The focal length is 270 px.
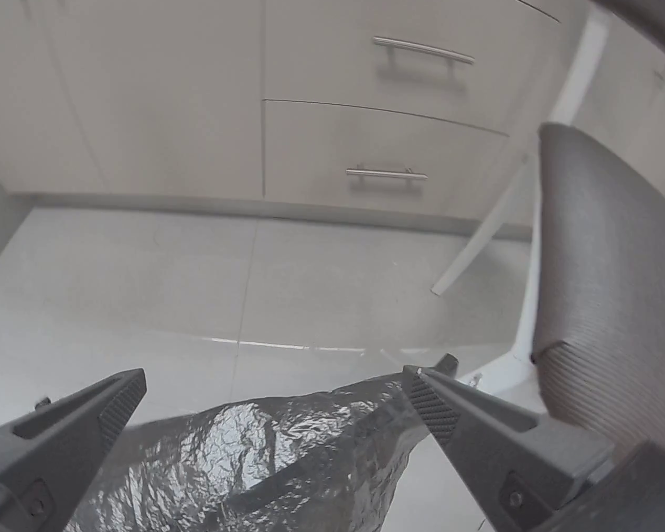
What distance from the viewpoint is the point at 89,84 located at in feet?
0.908

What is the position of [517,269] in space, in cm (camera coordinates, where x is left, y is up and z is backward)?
(-53.4, -2.0, -72.8)

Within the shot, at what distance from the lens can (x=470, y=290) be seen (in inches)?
25.85

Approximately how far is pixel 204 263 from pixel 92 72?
0.448 meters

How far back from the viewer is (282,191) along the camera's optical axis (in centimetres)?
53.2

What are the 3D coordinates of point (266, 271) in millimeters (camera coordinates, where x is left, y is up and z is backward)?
(143, -13, -585)

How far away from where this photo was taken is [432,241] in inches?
28.53

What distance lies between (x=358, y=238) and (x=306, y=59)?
43.8cm

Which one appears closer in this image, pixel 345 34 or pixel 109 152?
pixel 345 34

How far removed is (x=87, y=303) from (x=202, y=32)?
0.583 m

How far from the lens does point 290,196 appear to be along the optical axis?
546 mm

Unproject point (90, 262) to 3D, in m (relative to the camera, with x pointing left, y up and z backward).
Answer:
(0.576, -0.007, -0.490)

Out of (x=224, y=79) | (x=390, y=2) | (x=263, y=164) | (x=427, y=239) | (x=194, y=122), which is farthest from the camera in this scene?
(x=427, y=239)

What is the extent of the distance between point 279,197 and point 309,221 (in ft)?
0.501

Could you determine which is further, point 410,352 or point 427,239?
point 427,239

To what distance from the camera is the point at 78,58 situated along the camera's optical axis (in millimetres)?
236

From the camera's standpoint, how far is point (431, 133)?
0.439m

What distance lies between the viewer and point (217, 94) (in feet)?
1.146

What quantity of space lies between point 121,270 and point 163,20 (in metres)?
0.521

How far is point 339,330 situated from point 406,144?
37.0cm

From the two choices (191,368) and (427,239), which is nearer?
(191,368)

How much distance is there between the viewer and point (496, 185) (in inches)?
21.37

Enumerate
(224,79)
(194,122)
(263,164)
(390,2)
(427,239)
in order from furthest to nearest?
(427,239) → (263,164) → (194,122) → (224,79) → (390,2)
